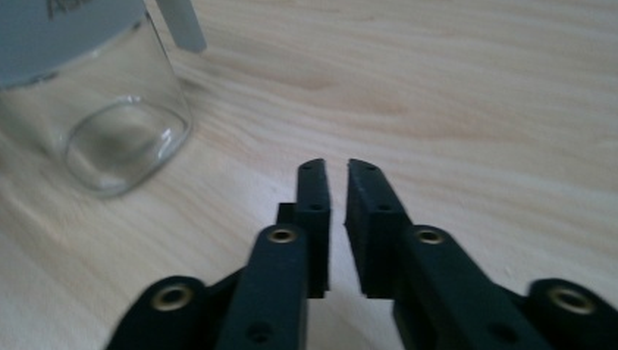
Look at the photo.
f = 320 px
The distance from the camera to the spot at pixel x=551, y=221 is 143 mm.
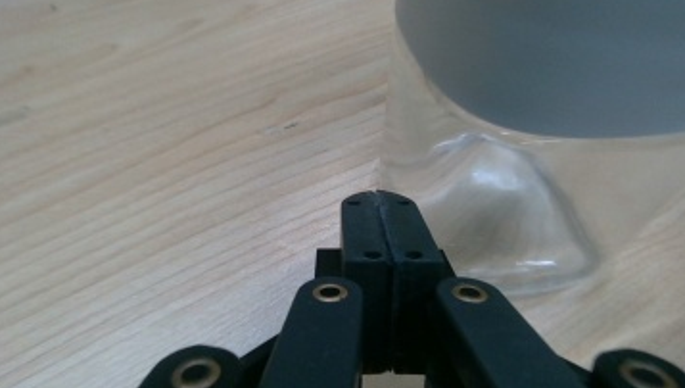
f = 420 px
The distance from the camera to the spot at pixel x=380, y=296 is 85 mm.
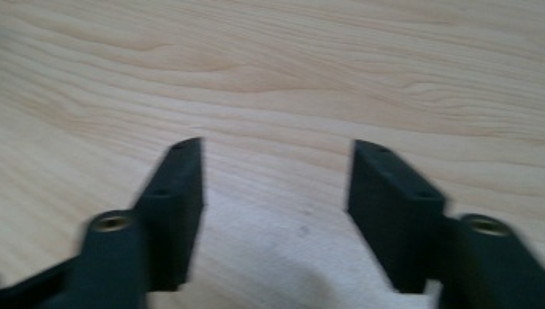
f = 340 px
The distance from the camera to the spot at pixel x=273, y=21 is 235 mm.
